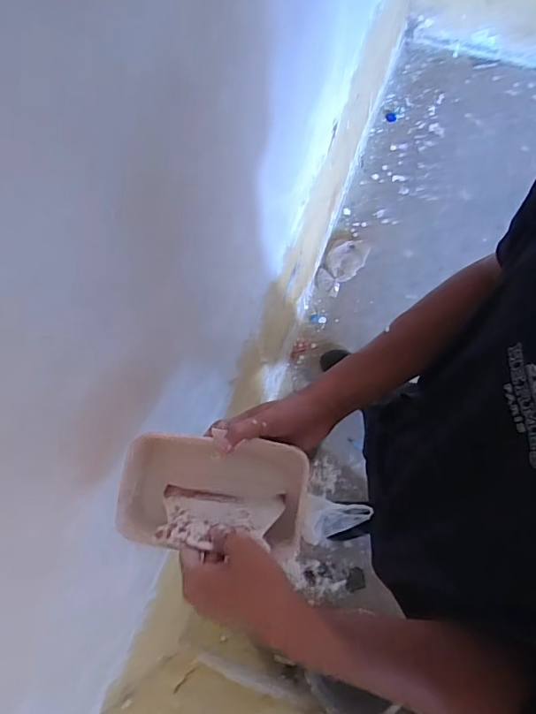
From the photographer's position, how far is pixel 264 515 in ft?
1.63

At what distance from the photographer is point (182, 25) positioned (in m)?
0.66

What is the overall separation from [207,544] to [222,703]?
2.728 feet

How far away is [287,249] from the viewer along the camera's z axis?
116.2 cm

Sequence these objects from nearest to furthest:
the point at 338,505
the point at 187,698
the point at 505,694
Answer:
the point at 505,694 → the point at 187,698 → the point at 338,505

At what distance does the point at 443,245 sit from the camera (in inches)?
67.98

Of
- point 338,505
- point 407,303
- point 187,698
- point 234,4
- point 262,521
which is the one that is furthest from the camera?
point 407,303

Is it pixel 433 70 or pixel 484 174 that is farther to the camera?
pixel 433 70

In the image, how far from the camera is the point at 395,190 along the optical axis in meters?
1.84

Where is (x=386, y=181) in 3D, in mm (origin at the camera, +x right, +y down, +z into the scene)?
(439, -653, 1858)

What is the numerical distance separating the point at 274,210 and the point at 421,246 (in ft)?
2.73

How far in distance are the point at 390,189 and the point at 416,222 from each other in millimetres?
176

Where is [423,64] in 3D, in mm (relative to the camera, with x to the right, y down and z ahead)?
(647, -1219, 2083)

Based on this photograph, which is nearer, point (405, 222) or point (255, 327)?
point (255, 327)

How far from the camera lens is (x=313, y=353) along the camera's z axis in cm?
164.2

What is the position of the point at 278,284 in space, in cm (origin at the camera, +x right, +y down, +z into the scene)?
(2.4, -17.1, 118.5)

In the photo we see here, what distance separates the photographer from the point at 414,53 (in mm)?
2095

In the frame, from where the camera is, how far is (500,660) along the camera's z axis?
0.42m

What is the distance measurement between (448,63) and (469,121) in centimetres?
33.7

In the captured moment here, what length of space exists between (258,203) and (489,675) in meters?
0.88

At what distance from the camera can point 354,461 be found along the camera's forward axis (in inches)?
59.13

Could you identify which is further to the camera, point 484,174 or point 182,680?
point 484,174

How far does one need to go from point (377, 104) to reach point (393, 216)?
0.42 m
